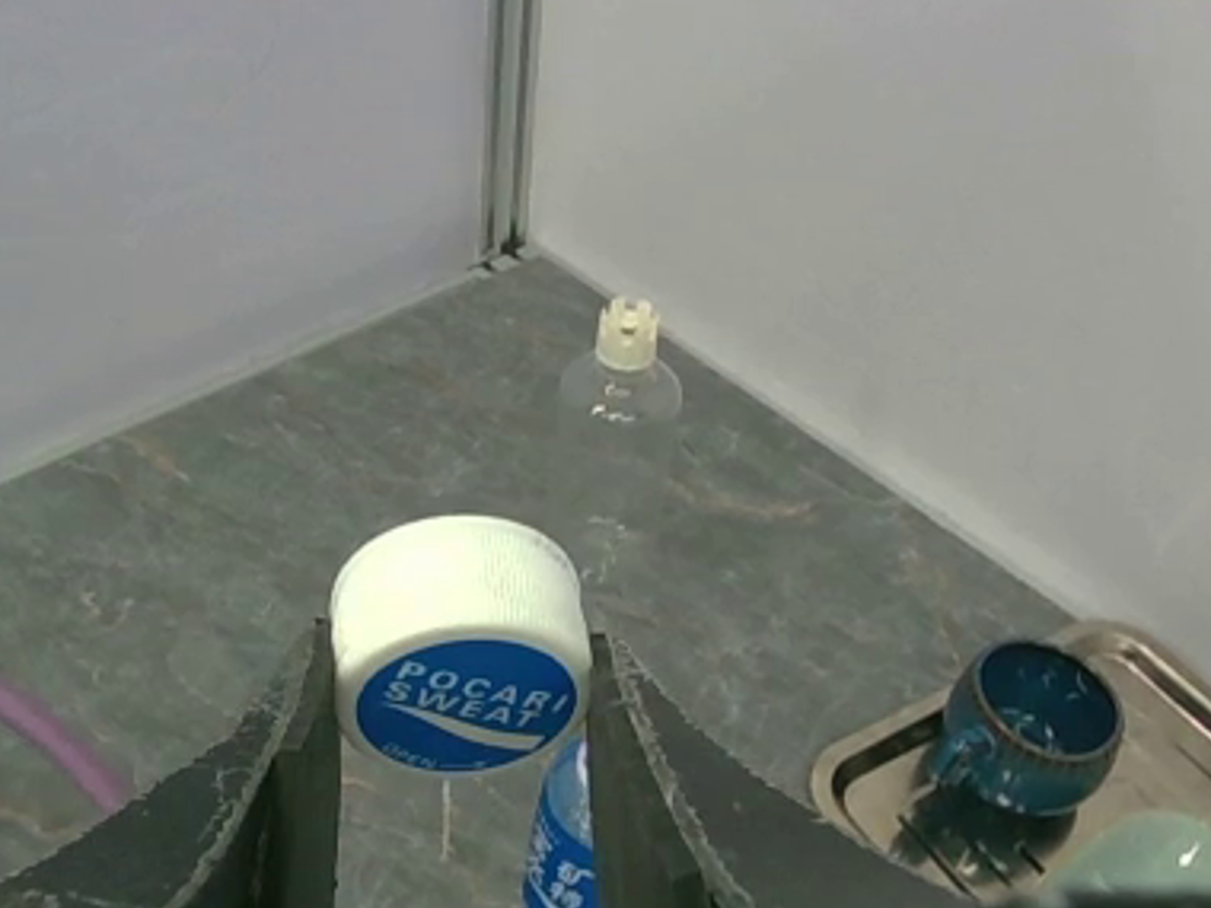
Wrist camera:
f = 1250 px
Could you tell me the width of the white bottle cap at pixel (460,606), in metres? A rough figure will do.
0.03 metres
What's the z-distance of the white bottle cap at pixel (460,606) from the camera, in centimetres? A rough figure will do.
13 centimetres
